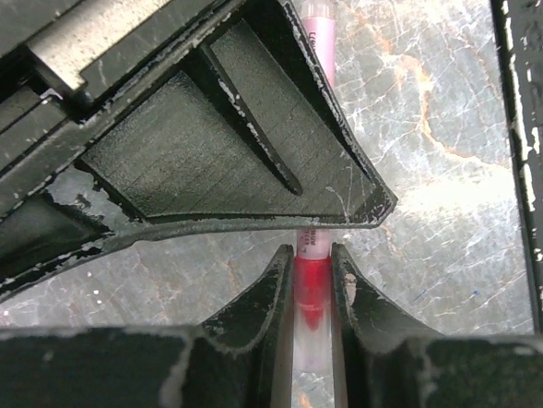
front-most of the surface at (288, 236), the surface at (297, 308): The surface at (297, 308)
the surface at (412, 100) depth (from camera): 9.2 in
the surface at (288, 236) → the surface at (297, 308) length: 5.2 in
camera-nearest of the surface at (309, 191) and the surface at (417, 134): The surface at (309, 191)
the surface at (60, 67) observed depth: 2.7 in
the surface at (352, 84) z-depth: 9.4 in
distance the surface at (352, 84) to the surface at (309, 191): 5.7 in
